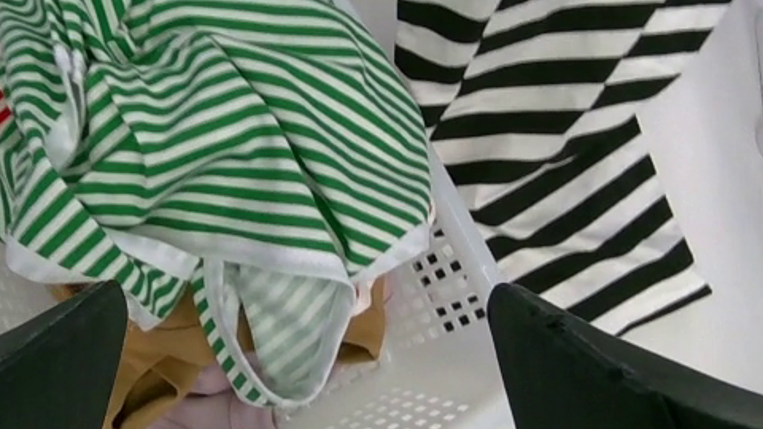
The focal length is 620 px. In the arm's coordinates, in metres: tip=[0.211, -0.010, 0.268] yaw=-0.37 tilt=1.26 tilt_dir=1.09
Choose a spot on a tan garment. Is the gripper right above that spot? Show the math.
Tan garment: pixel (164, 356)
Where the gripper would land: (194, 384)
Gap right in the picture ≈ -0.017 m
Gap up in the picture ≈ 0.013 m
Picture right, in the arm's axes = (cos(yaw), sin(yaw)) = (cos(-0.37), sin(-0.37)) = (0.932, -0.362)
Picture up, in the arm's axes = (-sin(yaw), cos(yaw)) = (0.362, 0.932)
Move = gap right × picture right + gap up × picture up = -0.017 × (0.932, -0.362) + 0.013 × (0.362, 0.932) = (-0.011, 0.018) m
New position = tip + move = (0.211, -0.010) + (-0.011, 0.018) = (0.200, 0.008) m
Distance to move = √((-0.011)² + 0.018²) = 0.021 m
Lined up (within 0.02 m)? 0.021 ≥ 0.02, so no
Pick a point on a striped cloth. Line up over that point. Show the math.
Striped cloth: pixel (210, 137)
Where the gripper would land: (194, 384)
Gap right in the picture ≈ -0.015 m (measured in the arm's xy plane; from this camera angle, the point appears right of the landing spot)
Gap up in the picture ≈ 0.093 m
Picture right, in the arm's axes = (cos(yaw), sin(yaw)) = (cos(-0.37), sin(-0.37)) = (0.932, -0.362)
Picture up, in the arm's axes = (-sin(yaw), cos(yaw)) = (0.362, 0.932)
Move = gap right × picture right + gap up × picture up = -0.015 × (0.932, -0.362) + 0.093 × (0.362, 0.932) = (0.020, 0.092) m
New position = tip + move = (0.211, -0.010) + (0.020, 0.092) = (0.231, 0.082) m
Distance to move = √(0.020² + 0.092²) = 0.094 m
Lined up already (within 0.02 m)? 0.094 ≥ 0.02, so no
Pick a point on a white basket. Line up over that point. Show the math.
White basket: pixel (398, 420)
Where the gripper would land: (194, 384)
Gap right in the picture ≈ 0.116 m
Gap up in the picture ≈ -0.015 m
Picture right, in the arm's axes = (cos(yaw), sin(yaw)) = (cos(-0.37), sin(-0.37)) = (0.932, -0.362)
Picture up, in the arm's axes = (-sin(yaw), cos(yaw)) = (0.362, 0.932)
Move = gap right × picture right + gap up × picture up = 0.116 × (0.932, -0.362) + (-0.015) × (0.362, 0.932) = (0.103, -0.056) m
New position = tip + move = (0.211, -0.010) + (0.103, -0.056) = (0.314, -0.066) m
Distance to move = √(0.103² + (-0.056)²) = 0.117 m
Lined up already (within 0.02 m)? 0.117 ≥ 0.02, so no
